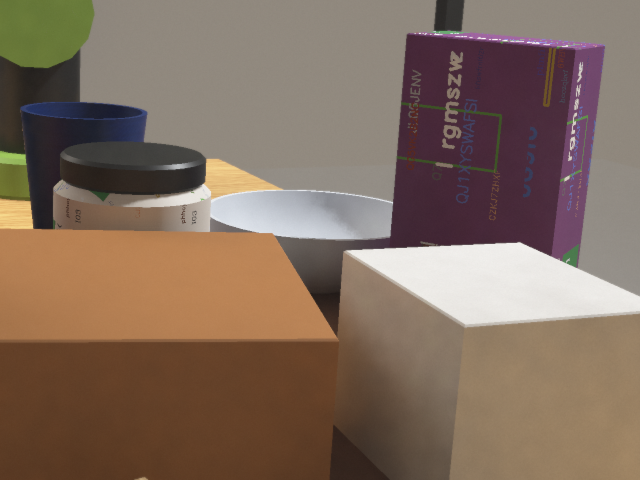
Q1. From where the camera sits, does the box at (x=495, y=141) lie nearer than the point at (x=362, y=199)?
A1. yes

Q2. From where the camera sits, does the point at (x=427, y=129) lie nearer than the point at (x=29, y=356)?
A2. no

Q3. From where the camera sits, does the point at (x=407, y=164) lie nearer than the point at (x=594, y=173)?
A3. yes

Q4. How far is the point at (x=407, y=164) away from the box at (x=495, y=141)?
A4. 5.3 centimeters

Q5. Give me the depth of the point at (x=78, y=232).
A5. 53.8 centimeters

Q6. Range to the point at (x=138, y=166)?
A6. 55.1 centimeters

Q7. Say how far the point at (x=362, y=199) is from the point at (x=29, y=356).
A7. 43.0 centimeters

